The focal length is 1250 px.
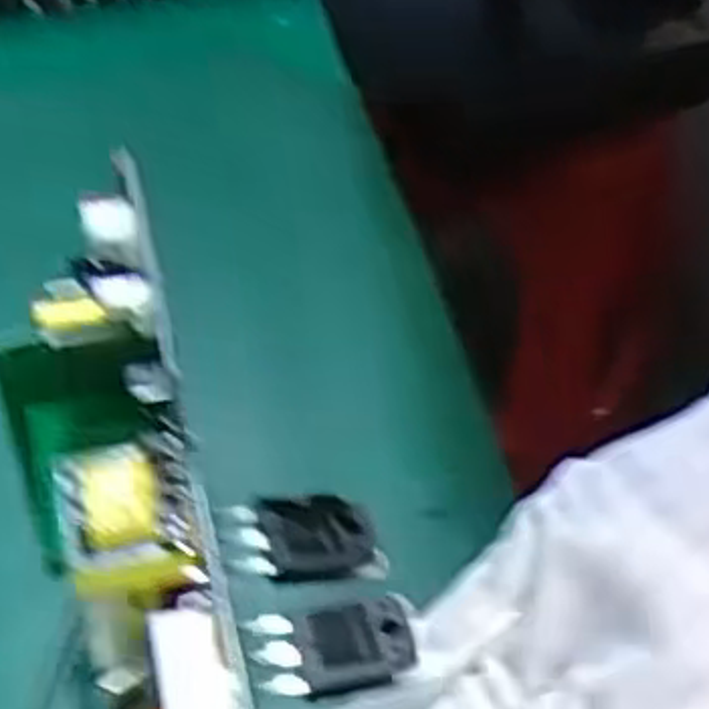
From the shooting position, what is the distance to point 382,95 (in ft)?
3.054

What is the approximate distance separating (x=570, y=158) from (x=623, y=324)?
224mm

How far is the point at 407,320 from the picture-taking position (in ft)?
1.367

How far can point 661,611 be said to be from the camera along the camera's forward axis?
23.8 cm

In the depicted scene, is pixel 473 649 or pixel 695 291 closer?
pixel 473 649

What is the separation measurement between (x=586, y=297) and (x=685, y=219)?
111 millimetres

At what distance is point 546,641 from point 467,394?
0.163 metres

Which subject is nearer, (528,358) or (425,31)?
(425,31)

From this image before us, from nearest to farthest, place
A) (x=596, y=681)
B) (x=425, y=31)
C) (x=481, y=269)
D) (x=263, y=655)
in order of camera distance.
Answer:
(x=263, y=655) < (x=596, y=681) < (x=425, y=31) < (x=481, y=269)

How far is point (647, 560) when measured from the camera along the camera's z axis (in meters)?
0.245

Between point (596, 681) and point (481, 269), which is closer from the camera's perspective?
point (596, 681)

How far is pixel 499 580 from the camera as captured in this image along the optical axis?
10.49 inches

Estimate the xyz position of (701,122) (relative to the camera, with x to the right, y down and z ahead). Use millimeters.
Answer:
(287, -190, 1051)

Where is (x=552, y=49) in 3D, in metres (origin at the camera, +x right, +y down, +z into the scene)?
(0.144, -0.218, 0.932)

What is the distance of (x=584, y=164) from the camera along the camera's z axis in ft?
3.367

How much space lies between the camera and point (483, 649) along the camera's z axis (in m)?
0.263

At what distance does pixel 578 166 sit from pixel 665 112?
0.268 ft

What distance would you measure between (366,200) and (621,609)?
0.755 ft

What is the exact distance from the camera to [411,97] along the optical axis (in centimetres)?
93.5

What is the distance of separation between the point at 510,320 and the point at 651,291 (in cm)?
14.3

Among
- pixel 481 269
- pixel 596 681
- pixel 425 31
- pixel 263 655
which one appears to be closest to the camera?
pixel 263 655

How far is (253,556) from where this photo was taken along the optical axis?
0.648ft

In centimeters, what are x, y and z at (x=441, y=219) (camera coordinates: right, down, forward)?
(7.2, -10.9, 104.7)
